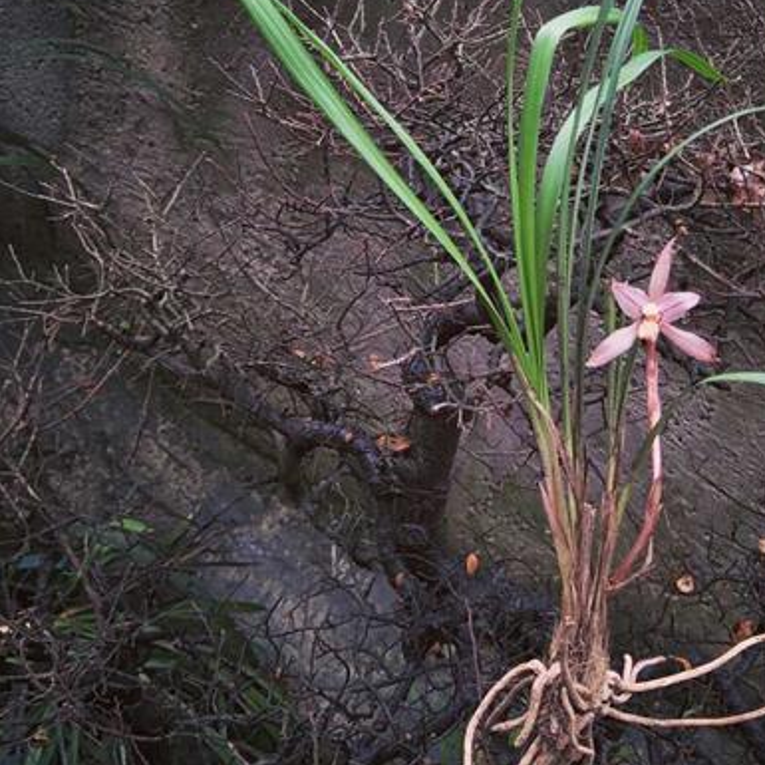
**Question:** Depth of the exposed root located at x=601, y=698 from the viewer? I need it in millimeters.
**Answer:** 805

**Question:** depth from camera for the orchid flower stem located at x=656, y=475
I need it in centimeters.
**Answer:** 78.4

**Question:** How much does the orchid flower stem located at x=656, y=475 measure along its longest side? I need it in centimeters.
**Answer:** 9.8

